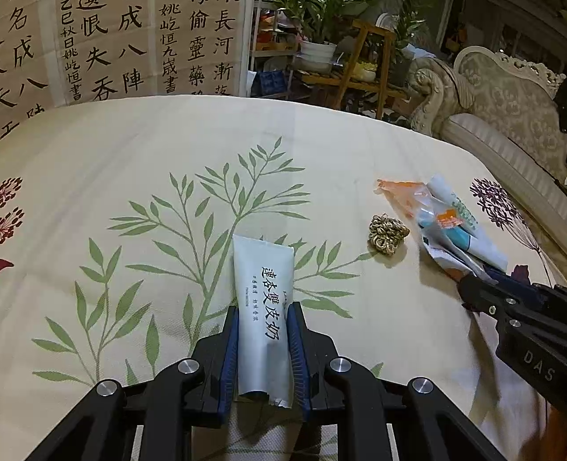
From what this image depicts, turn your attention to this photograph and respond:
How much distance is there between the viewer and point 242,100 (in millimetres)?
320

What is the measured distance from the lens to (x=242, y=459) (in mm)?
81

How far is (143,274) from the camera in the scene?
0.133 m

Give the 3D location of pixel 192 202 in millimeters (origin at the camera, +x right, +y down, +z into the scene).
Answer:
(-62, -20, 178)

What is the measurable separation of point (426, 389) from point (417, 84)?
1.681 metres

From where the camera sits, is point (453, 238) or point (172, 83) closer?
point (453, 238)

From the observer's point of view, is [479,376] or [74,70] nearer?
[479,376]

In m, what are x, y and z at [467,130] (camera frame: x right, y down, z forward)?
(0.994, -0.548, 1.147)

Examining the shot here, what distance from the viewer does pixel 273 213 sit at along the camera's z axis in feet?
0.597

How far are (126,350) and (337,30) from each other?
4.384ft

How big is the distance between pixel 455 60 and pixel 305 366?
8.150ft

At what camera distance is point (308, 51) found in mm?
931

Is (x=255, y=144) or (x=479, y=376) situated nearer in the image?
(x=479, y=376)

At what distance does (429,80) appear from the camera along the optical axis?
1198mm

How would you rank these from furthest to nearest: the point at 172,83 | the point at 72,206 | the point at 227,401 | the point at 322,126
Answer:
the point at 172,83 → the point at 322,126 → the point at 72,206 → the point at 227,401

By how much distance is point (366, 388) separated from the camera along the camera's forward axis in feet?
0.210

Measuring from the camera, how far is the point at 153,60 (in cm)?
62.4

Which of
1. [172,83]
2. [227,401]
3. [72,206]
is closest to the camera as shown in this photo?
[227,401]

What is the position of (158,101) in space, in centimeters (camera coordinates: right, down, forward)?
(-16.0, -17.4, 30.2)

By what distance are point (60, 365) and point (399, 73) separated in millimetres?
1420

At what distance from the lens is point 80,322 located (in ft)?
0.345

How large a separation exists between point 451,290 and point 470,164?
263mm

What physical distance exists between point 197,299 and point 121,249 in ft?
0.195
